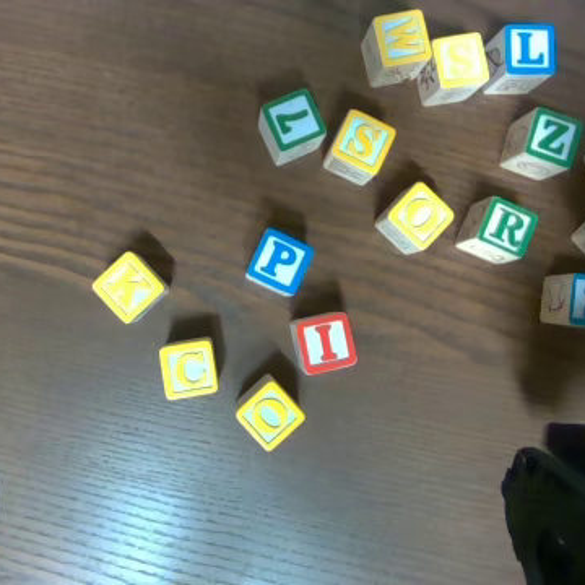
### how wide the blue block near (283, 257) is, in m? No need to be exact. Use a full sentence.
A gripper closing on the blue block near (283, 257) needs an opening of about 0.03 m.

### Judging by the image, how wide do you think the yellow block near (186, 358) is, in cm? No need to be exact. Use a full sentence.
Edge to edge, the yellow block near (186, 358) spans 3 cm.

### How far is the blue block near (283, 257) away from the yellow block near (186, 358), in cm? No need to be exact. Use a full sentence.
A string stretched from the blue block near (283, 257) to the yellow block near (186, 358) would measure 8 cm.

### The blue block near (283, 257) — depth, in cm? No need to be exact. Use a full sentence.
In this image, the depth of the blue block near (283, 257) is roughly 30 cm.

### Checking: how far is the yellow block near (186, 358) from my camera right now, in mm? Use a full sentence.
In camera coordinates, the yellow block near (186, 358) has a depth of 296 mm.

